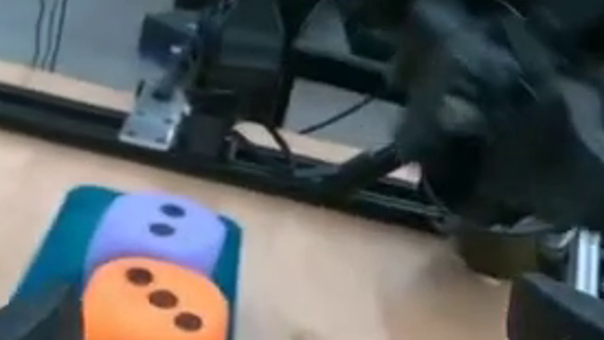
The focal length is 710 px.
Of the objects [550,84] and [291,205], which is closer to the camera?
[550,84]

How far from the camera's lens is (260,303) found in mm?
548

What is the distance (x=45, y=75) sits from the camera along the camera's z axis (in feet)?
2.69

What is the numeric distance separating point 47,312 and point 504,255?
0.60 m

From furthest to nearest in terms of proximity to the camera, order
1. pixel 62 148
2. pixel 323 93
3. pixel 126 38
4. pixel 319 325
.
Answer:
pixel 126 38 → pixel 323 93 → pixel 62 148 → pixel 319 325

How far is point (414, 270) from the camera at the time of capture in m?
0.66

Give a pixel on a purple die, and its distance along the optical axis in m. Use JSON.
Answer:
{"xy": [161, 240], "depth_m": 0.433}

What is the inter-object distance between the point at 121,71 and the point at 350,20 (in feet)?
9.55

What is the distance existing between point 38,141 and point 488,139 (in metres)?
0.49

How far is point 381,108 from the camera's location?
1.01 meters

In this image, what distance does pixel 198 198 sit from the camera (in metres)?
0.67

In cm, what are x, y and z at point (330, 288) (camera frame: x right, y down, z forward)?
(2.2, 9.9, 59.6)

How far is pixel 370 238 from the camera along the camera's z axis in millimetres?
691

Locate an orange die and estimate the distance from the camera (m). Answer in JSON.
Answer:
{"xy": [154, 321], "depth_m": 0.365}

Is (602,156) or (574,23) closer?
(602,156)

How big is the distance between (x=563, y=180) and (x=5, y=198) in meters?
0.45

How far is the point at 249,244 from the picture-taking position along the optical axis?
620 millimetres

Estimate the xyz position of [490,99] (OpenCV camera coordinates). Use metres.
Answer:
(0.078, -0.029, 0.308)

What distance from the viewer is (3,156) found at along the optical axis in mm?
629
